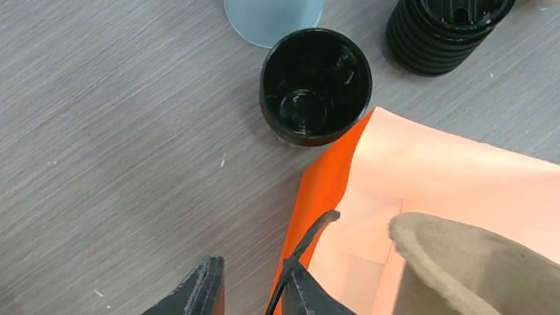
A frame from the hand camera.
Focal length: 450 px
Compared with the jaws, the black cup seen at (317, 75) is further to the right in the image.
Toward the black cup seen at (317, 75), the blue cup seen at (274, 0) must move in the image in this vertical direction: down.
Best lateral move for the gripper to line up with the blue cup seen at (274, 0): right.
